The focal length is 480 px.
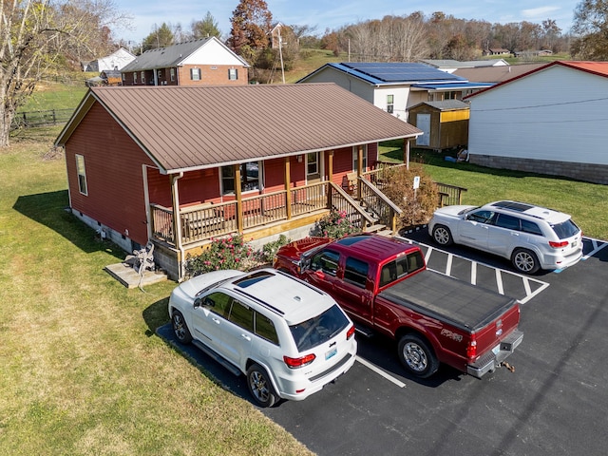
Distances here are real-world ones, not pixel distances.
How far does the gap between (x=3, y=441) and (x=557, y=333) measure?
11.0 m

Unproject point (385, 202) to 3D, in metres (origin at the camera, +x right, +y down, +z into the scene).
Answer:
(2.94, -0.91, 17.25)

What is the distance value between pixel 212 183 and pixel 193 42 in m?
52.2

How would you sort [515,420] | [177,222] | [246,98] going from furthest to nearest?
1. [246,98]
2. [177,222]
3. [515,420]

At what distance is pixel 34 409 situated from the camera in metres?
8.45

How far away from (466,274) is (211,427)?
921cm

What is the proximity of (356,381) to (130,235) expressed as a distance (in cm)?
977

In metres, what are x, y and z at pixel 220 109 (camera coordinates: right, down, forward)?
(-2.85, -4.06, 16.36)

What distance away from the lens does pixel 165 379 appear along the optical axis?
9.20 m

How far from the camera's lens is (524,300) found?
1239 cm

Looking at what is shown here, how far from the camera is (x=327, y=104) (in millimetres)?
19641

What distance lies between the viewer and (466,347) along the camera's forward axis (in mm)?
8133

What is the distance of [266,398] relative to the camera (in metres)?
8.29

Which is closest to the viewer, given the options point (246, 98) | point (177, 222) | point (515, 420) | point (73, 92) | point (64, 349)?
point (515, 420)

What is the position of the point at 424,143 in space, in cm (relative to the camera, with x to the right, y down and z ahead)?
(839, -587, 3328)

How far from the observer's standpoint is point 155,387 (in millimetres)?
8984

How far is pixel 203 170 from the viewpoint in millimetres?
15281

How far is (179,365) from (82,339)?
2.68 m

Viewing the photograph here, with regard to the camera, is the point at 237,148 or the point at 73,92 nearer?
the point at 237,148

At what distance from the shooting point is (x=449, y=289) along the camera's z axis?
9.86m

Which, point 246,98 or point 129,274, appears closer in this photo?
point 129,274

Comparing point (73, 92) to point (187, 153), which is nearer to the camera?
point (187, 153)

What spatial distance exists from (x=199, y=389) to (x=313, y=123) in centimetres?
1126
